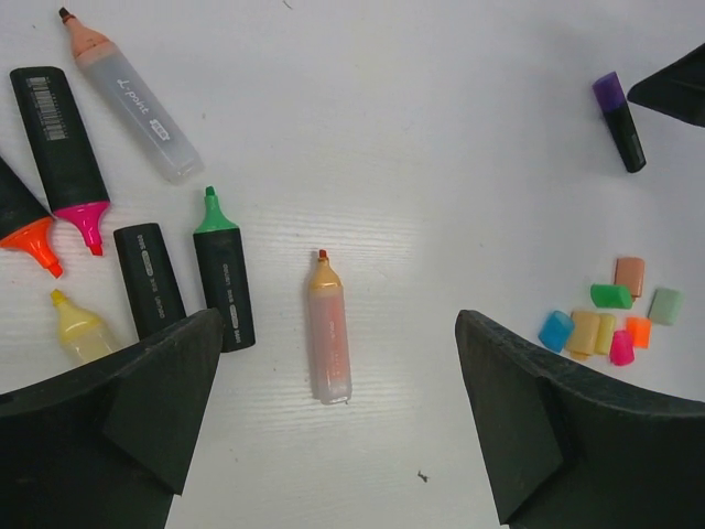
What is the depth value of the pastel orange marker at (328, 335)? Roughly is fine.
29 centimeters

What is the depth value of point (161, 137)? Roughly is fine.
24 centimeters

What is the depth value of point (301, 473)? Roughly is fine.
29 centimeters

